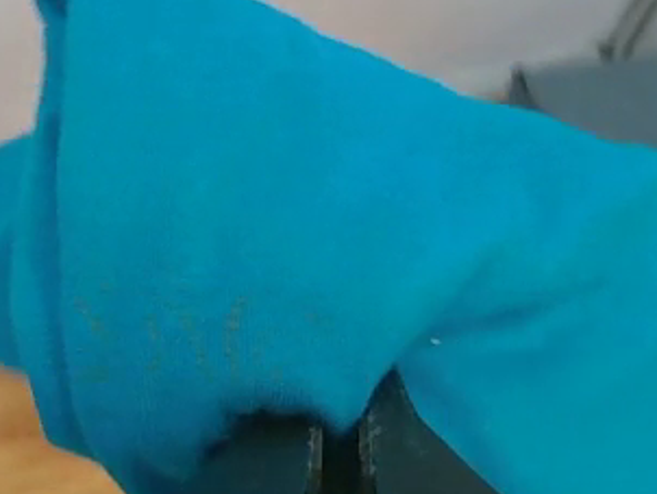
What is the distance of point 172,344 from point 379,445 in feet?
0.107

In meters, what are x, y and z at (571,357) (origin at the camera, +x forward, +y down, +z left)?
(0.152, 0.020, -0.044)

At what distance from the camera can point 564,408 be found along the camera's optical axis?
0.154m

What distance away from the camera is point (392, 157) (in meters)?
0.126

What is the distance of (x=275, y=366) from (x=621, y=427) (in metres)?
0.080

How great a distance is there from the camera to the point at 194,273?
0.115 meters

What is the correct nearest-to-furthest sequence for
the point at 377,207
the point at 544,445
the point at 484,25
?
the point at 377,207 → the point at 544,445 → the point at 484,25

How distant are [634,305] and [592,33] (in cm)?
87.9

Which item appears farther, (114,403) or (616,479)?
(616,479)

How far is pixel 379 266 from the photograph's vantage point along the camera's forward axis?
0.396 feet

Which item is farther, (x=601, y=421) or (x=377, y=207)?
(x=601, y=421)

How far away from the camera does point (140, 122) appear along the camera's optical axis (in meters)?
0.119

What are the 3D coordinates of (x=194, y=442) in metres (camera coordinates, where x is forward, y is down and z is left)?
(0.112, 0.026, 0.018)

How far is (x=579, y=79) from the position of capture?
2.660 ft

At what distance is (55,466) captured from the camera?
61.4 centimetres

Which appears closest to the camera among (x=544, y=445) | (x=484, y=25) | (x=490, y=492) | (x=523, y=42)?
(x=490, y=492)

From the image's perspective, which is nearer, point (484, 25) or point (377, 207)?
point (377, 207)

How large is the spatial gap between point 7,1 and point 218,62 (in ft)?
1.532

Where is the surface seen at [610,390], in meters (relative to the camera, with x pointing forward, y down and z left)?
(0.157, 0.027, -0.053)

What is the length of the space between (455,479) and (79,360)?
0.054 metres

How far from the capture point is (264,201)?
0.119 m

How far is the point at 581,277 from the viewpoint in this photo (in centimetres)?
14.6
